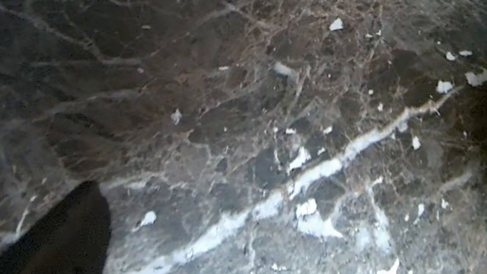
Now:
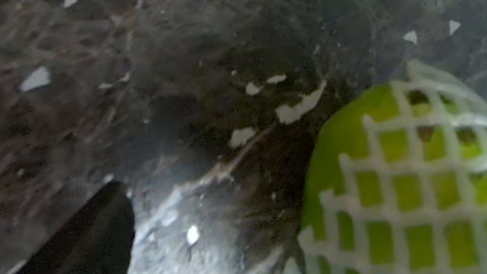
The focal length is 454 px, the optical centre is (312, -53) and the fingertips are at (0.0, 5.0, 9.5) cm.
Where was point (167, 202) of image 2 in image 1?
[401, 116]
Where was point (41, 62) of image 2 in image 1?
[338, 16]
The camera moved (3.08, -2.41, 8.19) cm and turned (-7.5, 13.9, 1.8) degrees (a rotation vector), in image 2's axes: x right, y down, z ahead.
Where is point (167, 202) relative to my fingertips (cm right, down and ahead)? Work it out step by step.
Same point in image 1: (401, 116)
Lens distortion: small
With the camera's turn undone = (401, 116) rotated by (7.5, -13.9, -1.8) degrees = (292, 48)
Parallax in y = 48 - 202 = -154 px
Pixels from centre = 48 - (-53) = 101 px
Depth = (focal length × move down - pixels from centre × move ahead) / parallax = (454 × (-2.41) - 101 × 8.19) / (-154) = (-1094.14 - 827.19) / (-154) = -1921.33 / (-154) = 12.5 cm
Right of the camera ≈ -4.0 cm
Down from the camera ≈ 6.6 cm
Offset = (right, down, depth) - fingertips = (-4.0, 6.6, 12.5) - (0.0, 5.0, 9.5) = (-4.0, 1.6, 3.0) cm
Between the fingers? no
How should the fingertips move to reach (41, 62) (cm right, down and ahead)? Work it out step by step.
Same point in image 1: (338, 16)
Lens distortion: small
With the camera's turn undone = (338, 16) rotated by (7.5, -13.9, -1.8) degrees = (228, -43)
Parallax in x = 228 - 41 = 187 px
Pixels from centre = 228 - 312 = -84 px
Depth = (focal length × move right - pixels from centre × move ahead) / parallax = (454 × 3.08 - (-84) × 8.19) / 187 = (1398.32 - (-687.96)) / 187 = 2086.28 / 187 = 11.2 cm
Right of the camera = (x - centre x) × depth / focal length = (41 - 312) × 11.2 / 454 = -6.7 cm
Down from the camera = (y - centre y) × depth / focal length = (62 - (-53)) × 11.2 / 454 = 2.8 cm
Offset = (right, down, depth) - fingertips = (-6.7, 2.8, 11.2) - (0.0, 5.0, 9.5) = (-6.7, -2.2, 1.7) cm
Between the fingers? no
